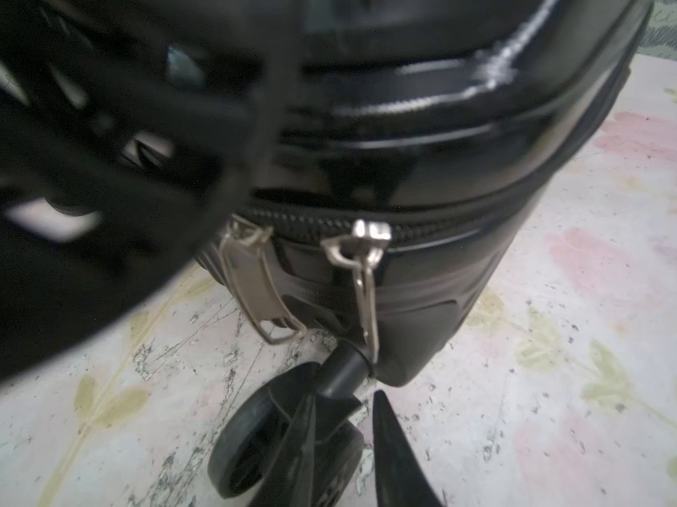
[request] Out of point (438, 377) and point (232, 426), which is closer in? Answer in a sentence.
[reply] For point (438, 377) versus point (232, 426), closer to the camera is point (232, 426).
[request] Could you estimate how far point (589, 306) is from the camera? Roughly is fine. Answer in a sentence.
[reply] Relative to the camera, point (589, 306) sits at a depth of 18 cm.
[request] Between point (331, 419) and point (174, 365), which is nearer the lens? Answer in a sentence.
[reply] Weighing point (174, 365) against point (331, 419) for camera distance, the nearer is point (331, 419).
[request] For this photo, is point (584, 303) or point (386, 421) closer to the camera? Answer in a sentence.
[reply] In this photo, of point (584, 303) and point (386, 421), the one closer to the camera is point (386, 421).
